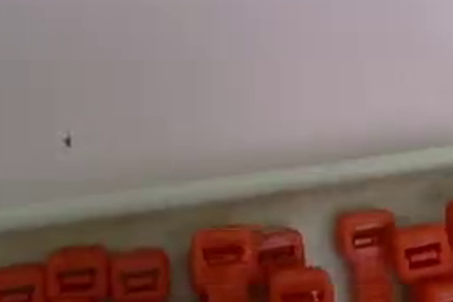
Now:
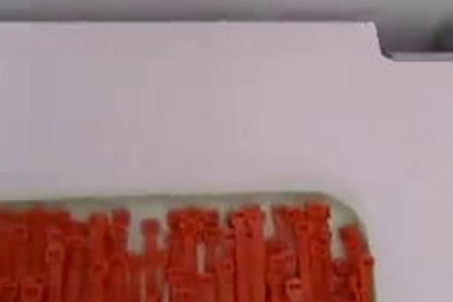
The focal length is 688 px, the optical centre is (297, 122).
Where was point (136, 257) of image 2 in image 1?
out of view
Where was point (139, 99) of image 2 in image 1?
out of view
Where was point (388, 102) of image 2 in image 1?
out of view
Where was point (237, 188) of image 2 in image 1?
[224, 153]
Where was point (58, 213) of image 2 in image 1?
out of view
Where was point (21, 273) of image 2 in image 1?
out of view
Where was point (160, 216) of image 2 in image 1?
out of view
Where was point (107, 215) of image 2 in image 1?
out of view
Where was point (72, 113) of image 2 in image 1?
out of view
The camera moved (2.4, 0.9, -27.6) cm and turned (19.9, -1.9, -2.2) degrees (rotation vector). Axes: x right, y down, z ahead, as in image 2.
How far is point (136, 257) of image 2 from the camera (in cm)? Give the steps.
Same point in image 1: out of view, so can't triangulate
Depth ~ 35.5 cm
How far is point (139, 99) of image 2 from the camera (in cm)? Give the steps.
Same point in image 1: out of view, so can't triangulate
Depth ~ 40.6 cm
